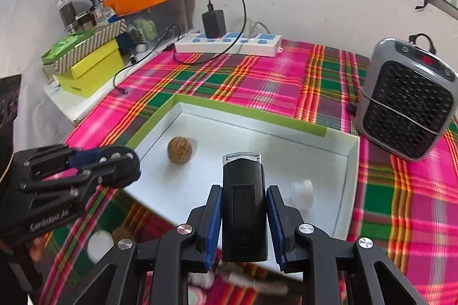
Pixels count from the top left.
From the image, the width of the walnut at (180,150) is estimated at 3 cm.
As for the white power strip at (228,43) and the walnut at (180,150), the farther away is the white power strip.
